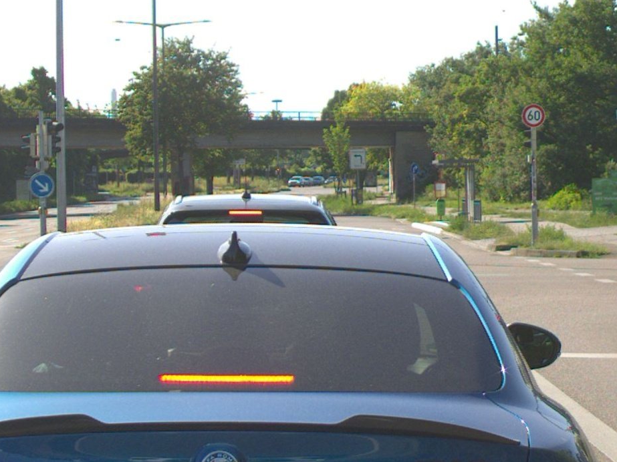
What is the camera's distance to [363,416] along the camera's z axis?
4873mm

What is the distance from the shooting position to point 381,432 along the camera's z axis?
4.81 metres

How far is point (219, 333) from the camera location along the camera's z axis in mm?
4722

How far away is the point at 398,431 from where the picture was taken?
4758mm

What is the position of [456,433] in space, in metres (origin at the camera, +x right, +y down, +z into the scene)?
(0.32, 0.43, 4.91)

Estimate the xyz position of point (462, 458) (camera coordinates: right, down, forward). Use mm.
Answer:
(313, 459, 4655)

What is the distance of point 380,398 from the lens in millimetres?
4837

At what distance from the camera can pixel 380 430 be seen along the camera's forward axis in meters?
4.74

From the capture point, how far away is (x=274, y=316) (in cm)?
508

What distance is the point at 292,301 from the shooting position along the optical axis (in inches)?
189

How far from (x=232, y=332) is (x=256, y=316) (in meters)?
0.46

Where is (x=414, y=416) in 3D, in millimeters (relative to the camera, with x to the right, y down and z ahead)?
(227, 394, 4898)

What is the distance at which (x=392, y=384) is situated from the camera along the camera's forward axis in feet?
16.8
